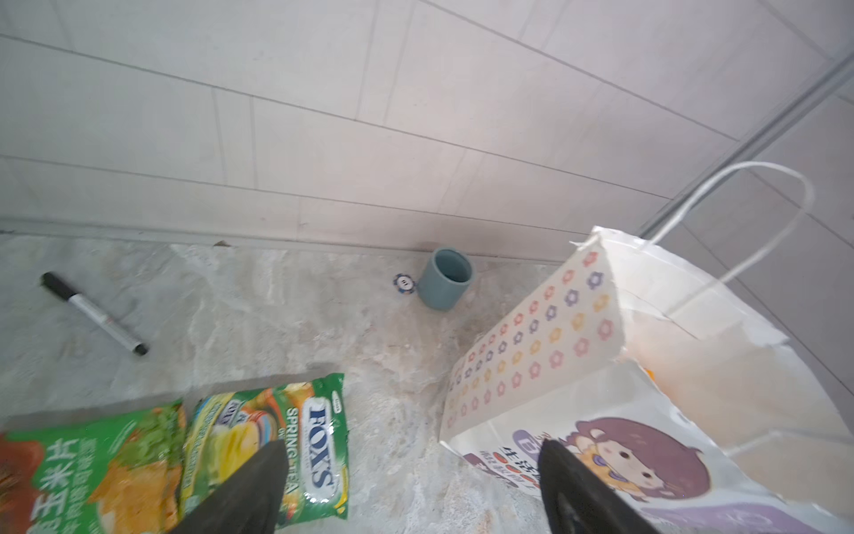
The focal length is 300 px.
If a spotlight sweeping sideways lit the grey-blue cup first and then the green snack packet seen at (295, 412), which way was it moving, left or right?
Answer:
Left.
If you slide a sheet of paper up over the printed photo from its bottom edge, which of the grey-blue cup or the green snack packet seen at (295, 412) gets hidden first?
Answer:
The green snack packet.
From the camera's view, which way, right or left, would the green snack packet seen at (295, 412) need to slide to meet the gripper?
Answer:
Right.
